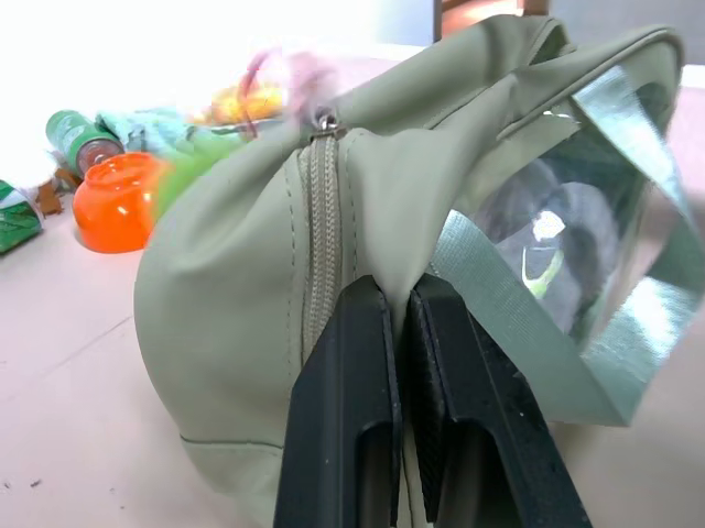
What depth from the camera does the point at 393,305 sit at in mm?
81

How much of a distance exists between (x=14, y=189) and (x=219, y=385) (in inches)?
15.12

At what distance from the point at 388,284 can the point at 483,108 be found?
0.236 ft

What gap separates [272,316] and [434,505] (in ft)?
0.188

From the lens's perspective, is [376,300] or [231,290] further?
[231,290]

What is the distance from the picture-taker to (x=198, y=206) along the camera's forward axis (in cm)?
11.2

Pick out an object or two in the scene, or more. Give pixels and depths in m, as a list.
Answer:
- zipper slider [326, 120]: 0.114 m

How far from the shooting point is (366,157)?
0.335 feet

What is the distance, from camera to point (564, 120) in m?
0.148

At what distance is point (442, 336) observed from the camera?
0.069m

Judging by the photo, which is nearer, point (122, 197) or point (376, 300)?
point (376, 300)

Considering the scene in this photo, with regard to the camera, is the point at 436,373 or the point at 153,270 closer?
the point at 436,373

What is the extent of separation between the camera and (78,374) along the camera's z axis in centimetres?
26.0

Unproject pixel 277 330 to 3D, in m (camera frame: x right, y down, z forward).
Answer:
(-0.019, 0.017, 0.107)

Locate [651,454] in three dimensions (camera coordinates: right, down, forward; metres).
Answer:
(0.119, 0.077, 0.171)

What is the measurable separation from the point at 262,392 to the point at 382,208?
0.057 meters

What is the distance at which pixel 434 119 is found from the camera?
128 mm

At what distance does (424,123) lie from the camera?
0.421 feet
